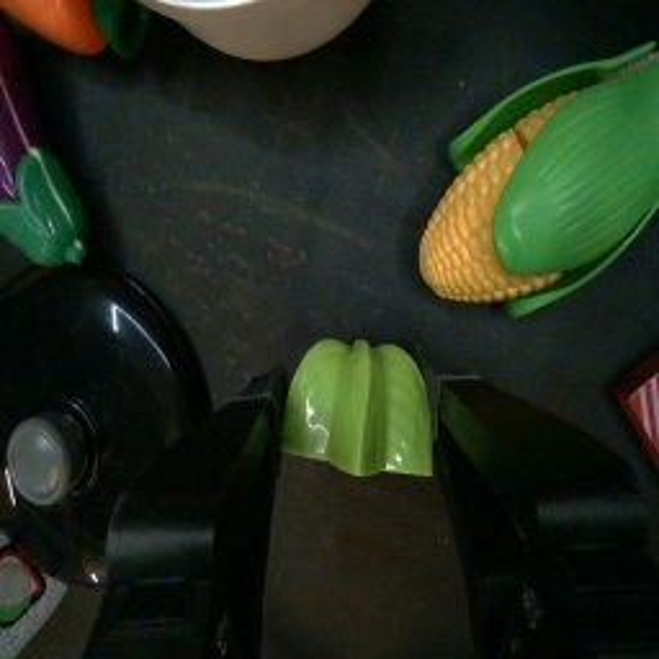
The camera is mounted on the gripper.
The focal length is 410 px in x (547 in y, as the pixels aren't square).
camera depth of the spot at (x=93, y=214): 18.3 centimeters
